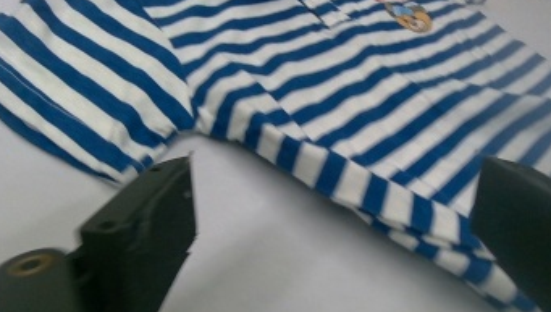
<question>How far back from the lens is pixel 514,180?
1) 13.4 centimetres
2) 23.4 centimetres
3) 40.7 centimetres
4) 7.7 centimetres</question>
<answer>4</answer>
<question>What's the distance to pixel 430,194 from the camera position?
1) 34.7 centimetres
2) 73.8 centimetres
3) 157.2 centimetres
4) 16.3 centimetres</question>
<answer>4</answer>
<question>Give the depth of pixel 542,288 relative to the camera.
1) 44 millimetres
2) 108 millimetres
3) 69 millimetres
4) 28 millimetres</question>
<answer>3</answer>
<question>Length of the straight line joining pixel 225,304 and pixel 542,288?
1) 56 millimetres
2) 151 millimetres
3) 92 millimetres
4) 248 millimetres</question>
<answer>3</answer>
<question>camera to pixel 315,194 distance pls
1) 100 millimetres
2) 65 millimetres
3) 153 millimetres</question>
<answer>3</answer>
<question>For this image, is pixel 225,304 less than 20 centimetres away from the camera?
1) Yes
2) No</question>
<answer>1</answer>
